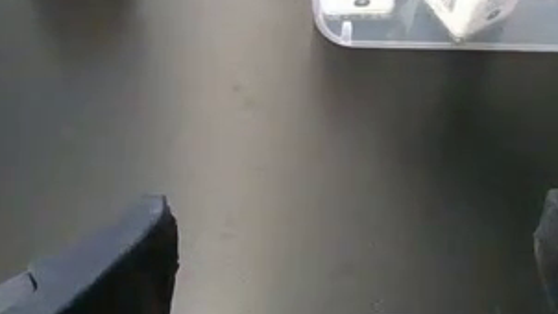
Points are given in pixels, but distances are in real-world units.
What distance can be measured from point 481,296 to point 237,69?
0.18 metres

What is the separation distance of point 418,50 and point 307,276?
0.15 meters

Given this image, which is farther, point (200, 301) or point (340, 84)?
point (340, 84)

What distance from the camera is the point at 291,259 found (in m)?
0.30

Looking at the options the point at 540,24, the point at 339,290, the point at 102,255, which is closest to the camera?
the point at 102,255

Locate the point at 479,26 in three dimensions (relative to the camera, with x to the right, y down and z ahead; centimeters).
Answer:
(11.3, -7.4, 33.0)

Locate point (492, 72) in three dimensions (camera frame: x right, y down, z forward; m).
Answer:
(0.126, -0.050, 0.346)

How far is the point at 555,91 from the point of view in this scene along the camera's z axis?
33.9 cm

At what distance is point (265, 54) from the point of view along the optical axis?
35.6 centimetres

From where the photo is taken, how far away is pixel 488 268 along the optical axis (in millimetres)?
298

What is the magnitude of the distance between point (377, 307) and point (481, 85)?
0.469ft

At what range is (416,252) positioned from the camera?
0.995ft

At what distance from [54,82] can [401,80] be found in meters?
0.20

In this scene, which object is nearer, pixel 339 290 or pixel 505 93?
pixel 339 290

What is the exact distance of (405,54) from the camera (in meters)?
0.35

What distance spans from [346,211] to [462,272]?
65mm

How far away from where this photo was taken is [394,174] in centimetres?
32.1

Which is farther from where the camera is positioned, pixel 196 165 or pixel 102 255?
pixel 196 165

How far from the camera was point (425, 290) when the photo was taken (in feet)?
0.97

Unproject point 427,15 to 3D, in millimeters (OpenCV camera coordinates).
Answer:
(82, -78, 324)

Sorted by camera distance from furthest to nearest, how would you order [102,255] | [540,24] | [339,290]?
1. [540,24]
2. [339,290]
3. [102,255]

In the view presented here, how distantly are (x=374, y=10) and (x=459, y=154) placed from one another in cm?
9.3

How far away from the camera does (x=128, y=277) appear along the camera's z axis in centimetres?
8.3
